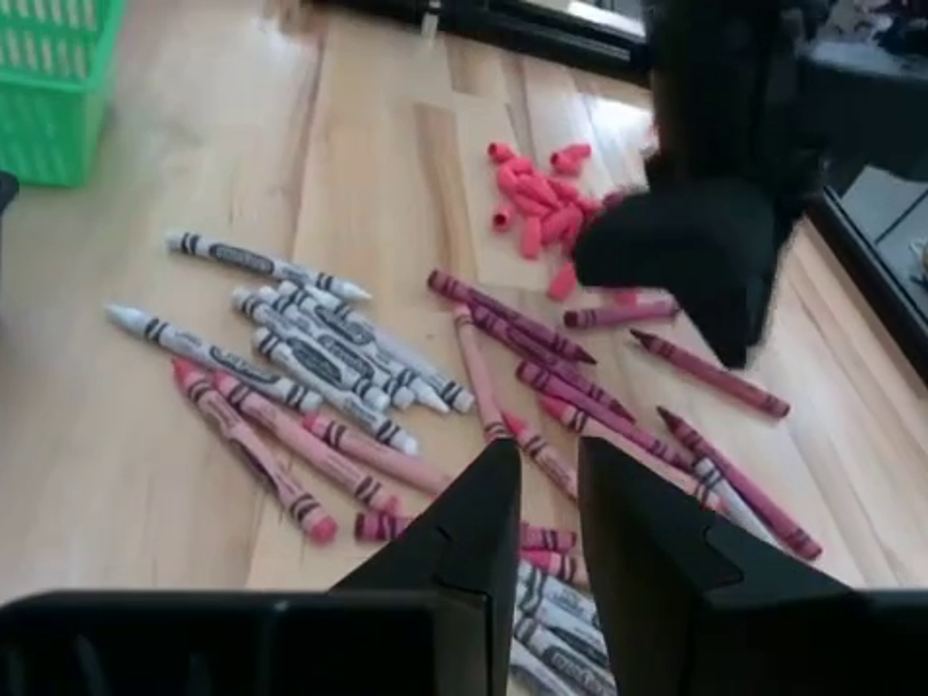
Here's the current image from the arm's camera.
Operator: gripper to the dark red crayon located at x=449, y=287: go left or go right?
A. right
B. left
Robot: B
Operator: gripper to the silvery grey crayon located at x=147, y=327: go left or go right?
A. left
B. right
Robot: A
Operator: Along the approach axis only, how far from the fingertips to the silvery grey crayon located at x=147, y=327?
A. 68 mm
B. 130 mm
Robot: B
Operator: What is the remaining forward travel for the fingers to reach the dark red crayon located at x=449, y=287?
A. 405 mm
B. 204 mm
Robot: B
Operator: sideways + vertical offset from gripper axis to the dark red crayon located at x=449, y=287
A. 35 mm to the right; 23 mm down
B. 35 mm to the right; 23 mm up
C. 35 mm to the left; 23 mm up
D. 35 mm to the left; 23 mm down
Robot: D
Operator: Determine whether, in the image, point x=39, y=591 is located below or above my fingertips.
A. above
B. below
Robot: B
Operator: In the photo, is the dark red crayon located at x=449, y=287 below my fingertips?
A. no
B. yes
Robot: A
